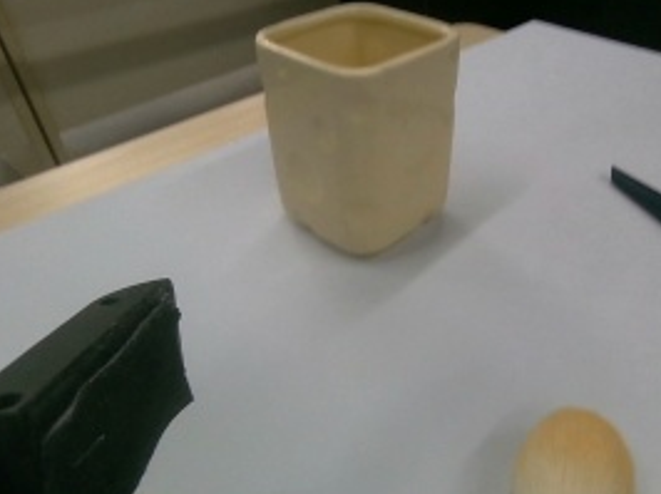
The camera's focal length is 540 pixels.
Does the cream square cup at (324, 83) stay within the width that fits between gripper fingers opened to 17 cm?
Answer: yes
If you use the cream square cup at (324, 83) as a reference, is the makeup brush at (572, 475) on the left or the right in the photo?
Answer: right
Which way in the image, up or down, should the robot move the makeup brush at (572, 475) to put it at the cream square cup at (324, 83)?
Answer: up
